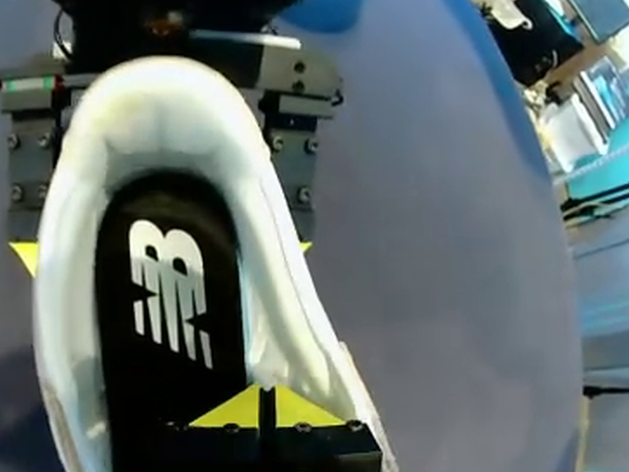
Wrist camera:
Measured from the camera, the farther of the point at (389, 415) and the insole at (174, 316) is the point at (389, 415).
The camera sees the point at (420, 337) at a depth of 22.4 cm.
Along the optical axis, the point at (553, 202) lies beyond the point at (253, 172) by 24.7 cm.
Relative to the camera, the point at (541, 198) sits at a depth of 33.4 cm.
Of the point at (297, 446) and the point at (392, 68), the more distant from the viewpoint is the point at (392, 68).
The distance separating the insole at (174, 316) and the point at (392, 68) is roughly 26.5 cm.
